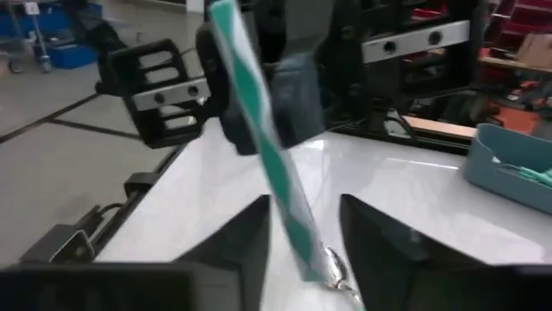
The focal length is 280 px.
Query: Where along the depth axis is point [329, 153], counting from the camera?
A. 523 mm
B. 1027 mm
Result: A.
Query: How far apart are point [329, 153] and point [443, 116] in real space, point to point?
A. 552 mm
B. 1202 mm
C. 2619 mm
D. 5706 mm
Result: C.
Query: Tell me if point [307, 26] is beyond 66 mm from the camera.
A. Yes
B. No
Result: A.
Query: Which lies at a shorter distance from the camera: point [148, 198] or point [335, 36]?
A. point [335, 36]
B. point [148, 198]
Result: A.
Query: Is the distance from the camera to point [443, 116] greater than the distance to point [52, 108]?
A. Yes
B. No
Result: A.
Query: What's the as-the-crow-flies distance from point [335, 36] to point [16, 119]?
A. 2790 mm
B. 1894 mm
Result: A.
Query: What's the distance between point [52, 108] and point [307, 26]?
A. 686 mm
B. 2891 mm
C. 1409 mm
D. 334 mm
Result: B.
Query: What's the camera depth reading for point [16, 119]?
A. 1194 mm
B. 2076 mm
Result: B.
